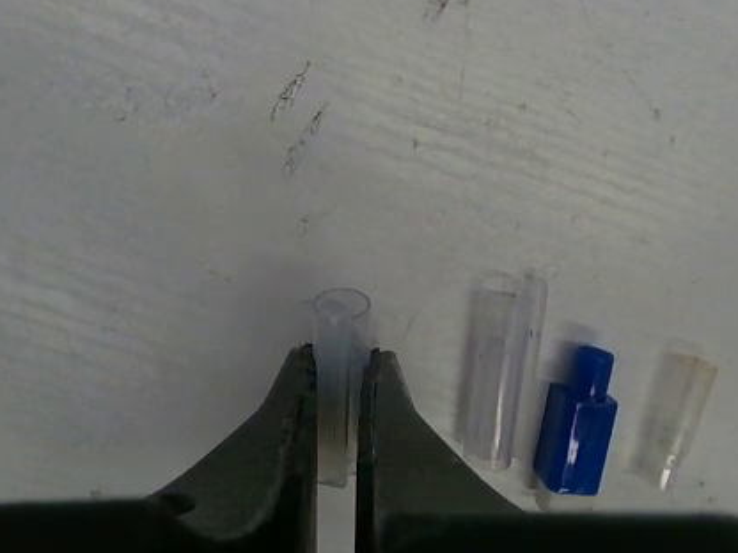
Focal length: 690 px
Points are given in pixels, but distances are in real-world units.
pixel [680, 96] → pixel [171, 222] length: 4.6 inches
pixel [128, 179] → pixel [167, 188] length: 0.3 inches
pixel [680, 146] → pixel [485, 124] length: 1.8 inches
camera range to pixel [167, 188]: 5.7 inches
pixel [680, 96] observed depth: 6.0 inches
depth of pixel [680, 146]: 6.1 inches
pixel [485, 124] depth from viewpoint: 5.8 inches
